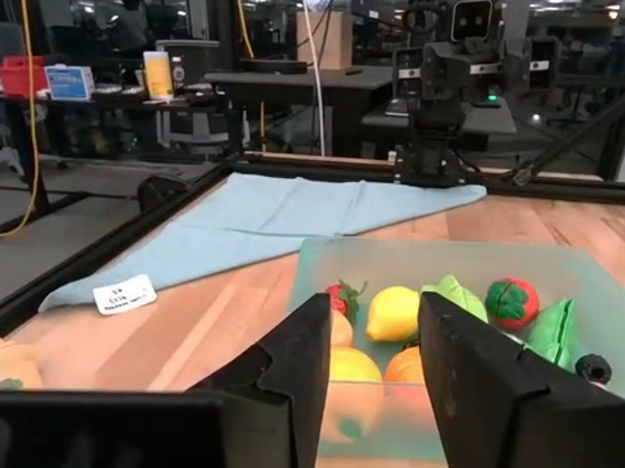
[INFO] depth order the point at (x=317, y=272) vs the point at (x=462, y=386) - farther: the point at (x=317, y=272)
[INFO] the point at (x=324, y=121) z-depth: 1060 mm
[INFO] range delta the point at (x=251, y=103) minus the point at (x=350, y=367): 882 mm
[INFO] distance from the point at (x=350, y=367) to the point at (x=462, y=386): 184 mm
[INFO] distance from the point at (x=369, y=116) to the point at (x=251, y=103): 319 mm
